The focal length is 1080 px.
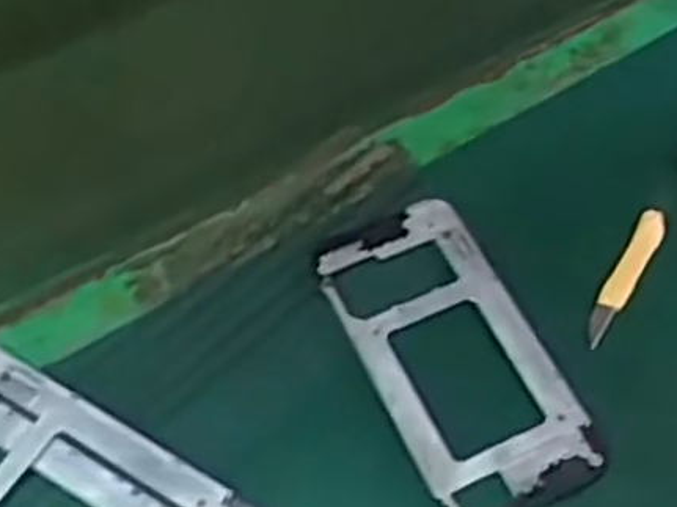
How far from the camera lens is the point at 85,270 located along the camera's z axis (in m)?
0.536

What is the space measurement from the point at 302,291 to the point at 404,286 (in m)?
0.048

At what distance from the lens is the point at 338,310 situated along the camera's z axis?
49.8 cm

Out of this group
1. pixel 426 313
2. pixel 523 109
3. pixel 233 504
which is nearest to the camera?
pixel 233 504

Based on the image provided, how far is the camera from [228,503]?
442mm

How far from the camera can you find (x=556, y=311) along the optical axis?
19.57 inches

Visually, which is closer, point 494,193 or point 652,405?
point 652,405

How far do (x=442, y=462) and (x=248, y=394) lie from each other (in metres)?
0.088

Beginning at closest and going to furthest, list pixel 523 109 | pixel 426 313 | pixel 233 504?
1. pixel 233 504
2. pixel 426 313
3. pixel 523 109

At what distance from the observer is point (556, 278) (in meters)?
0.510

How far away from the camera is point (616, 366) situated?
0.478 metres

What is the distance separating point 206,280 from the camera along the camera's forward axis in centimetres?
51.7

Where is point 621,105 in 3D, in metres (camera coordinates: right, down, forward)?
(0.152, -0.080, 0.576)

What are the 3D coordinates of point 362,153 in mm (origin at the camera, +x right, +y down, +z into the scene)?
(12, -51, 551)

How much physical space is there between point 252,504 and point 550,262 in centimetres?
18.4

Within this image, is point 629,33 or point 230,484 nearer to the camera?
point 230,484

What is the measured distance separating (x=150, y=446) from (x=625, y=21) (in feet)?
1.154

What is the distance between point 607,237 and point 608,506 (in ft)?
0.461

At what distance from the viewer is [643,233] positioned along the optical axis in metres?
0.518

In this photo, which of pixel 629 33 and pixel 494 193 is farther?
pixel 629 33

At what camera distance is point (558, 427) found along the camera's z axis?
0.461 meters

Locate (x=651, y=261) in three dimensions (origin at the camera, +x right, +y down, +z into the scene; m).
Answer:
(0.149, 0.004, 0.506)

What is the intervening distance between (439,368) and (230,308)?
0.101 meters
